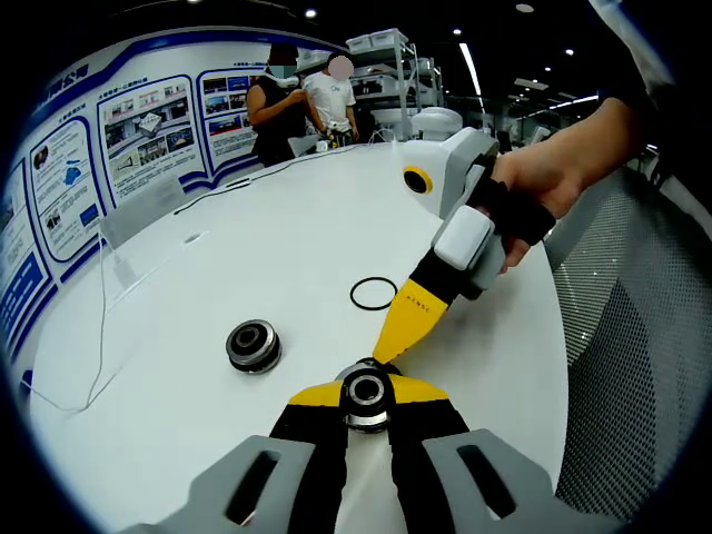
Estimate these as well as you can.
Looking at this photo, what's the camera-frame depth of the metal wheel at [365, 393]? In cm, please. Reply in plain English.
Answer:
It's about 11.6 cm away.
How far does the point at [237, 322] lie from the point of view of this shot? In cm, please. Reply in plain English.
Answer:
19.6 cm, roughly.
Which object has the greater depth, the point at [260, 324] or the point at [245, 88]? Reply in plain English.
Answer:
The point at [245, 88] sits farther back.
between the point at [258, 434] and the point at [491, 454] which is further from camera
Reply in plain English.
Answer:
It would be the point at [258, 434].
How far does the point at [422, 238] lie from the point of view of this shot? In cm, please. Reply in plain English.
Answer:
It's 28.5 cm away.
